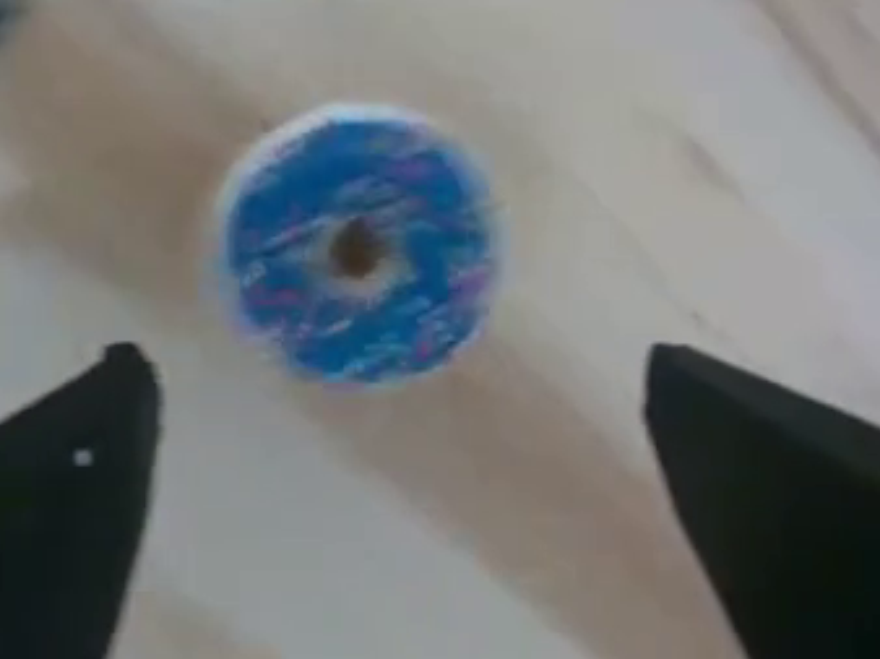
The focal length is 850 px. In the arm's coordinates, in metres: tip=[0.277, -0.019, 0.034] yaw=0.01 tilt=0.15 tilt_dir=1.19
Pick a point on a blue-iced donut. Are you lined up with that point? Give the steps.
Blue-iced donut: pixel (355, 248)
Going straight down, the gripper lands at: (377, 301)
Gap right in the picture ≈ -0.004 m
Gap up in the picture ≈ 0.009 m
Picture right, in the arm's axes = (cos(yaw), sin(yaw)) = (cos(0.01), sin(0.01)) = (1.000, 0.010)
Picture up, in the arm's axes = (-sin(yaw), cos(yaw)) = (-0.010, 1.000)
Move = gap right * picture right + gap up * picture up = -0.004 * (1.000, 0.010) + 0.009 * (-0.010, 1.000) = (-0.004, 0.009) m
Goal = tip + move = (0.277, -0.019) + (-0.004, 0.009) = (0.273, -0.010) m
Distance to move = sqrt((-0.004)^2 + 0.009^2) = 0.010 m
Lined up (within 0.02 m)? 0.010 < 0.02, so yes
